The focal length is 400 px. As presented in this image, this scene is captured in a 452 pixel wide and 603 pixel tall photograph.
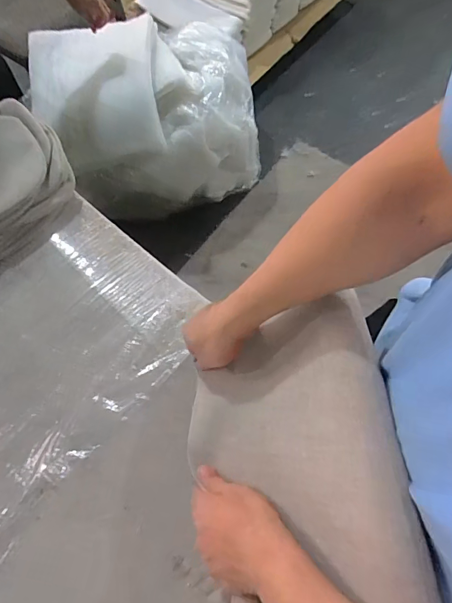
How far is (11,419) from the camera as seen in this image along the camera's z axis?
534 millimetres

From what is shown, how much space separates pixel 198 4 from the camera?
5.069ft

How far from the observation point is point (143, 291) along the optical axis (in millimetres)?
618

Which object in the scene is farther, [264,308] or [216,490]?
[216,490]

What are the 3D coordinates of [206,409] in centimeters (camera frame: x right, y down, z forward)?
(-2.6, 13.7, 52.4)

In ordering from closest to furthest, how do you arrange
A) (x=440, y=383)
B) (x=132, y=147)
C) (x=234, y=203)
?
1. (x=440, y=383)
2. (x=132, y=147)
3. (x=234, y=203)

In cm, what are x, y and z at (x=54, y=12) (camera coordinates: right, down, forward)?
(-59.6, -100.9, 124.9)

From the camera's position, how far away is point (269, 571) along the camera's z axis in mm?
369

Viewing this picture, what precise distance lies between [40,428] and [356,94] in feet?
6.053

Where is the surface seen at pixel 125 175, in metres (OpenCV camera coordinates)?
(-0.319, -0.401, 1.197)

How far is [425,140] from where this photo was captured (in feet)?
0.960

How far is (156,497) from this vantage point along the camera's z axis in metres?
0.517

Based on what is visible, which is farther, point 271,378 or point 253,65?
point 253,65

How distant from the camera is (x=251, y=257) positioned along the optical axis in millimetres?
1499

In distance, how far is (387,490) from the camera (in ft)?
1.161

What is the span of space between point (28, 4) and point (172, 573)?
1668 mm

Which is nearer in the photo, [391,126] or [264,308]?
[264,308]

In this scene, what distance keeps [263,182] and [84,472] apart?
4.298 feet

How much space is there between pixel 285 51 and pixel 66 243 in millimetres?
1627

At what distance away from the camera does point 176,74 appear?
1180 millimetres

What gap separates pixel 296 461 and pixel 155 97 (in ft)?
3.579

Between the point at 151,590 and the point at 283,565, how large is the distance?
22.0 centimetres

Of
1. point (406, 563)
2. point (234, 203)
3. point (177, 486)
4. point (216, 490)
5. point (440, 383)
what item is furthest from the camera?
point (234, 203)
